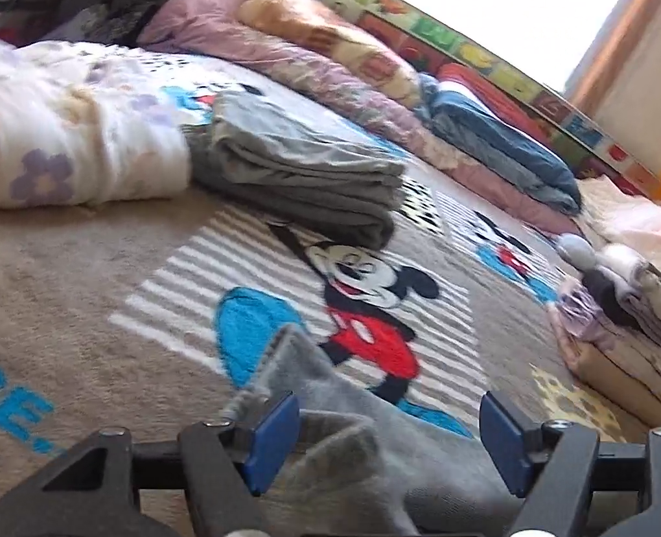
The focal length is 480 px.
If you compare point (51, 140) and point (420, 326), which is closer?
point (51, 140)

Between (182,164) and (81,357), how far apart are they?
0.231 meters

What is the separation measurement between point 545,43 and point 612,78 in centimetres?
29.9

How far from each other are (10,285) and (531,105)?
5.754 ft

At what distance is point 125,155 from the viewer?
368 millimetres

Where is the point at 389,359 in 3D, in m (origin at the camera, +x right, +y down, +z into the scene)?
(0.047, 0.074, 0.385)

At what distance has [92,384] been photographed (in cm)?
23.3

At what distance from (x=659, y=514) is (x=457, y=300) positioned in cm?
50.6

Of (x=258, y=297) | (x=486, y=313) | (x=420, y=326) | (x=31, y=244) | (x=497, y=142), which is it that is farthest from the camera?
(x=497, y=142)

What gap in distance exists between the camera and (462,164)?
1262 millimetres

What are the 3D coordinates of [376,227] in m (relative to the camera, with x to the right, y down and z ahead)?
(0.053, -0.048, 0.559)

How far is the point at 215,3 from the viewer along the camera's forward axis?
1.300m

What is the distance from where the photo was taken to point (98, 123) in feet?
1.138

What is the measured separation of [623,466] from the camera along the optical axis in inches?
3.18

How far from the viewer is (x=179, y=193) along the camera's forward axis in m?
0.436

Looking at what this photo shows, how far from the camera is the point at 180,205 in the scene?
0.443m

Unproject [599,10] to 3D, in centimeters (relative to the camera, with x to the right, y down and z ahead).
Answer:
(105.3, -107.7, 153.9)

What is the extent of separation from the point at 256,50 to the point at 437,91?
53.1 centimetres

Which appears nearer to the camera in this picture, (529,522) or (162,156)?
(529,522)

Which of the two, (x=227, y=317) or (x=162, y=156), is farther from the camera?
(x=162, y=156)

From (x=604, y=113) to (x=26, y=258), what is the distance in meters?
1.942

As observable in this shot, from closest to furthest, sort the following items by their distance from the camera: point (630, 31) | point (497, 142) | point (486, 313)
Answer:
1. point (486, 313)
2. point (497, 142)
3. point (630, 31)

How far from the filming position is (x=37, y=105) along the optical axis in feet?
1.030
